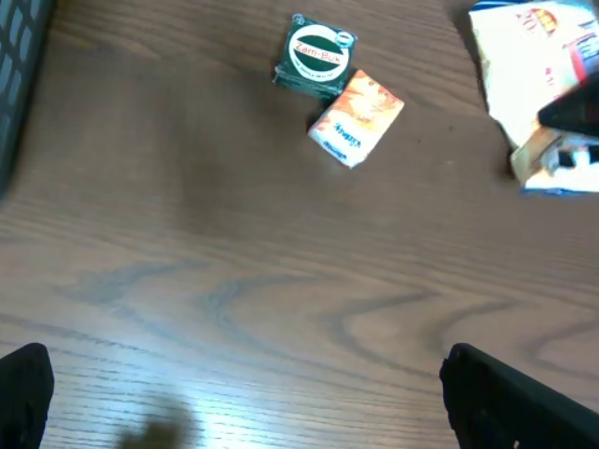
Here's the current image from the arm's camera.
[request] whats the distance to the orange-and-white snack packet from the gripper fingers
No need to be exact. Don't use digits.
[reply] Twelve inches.
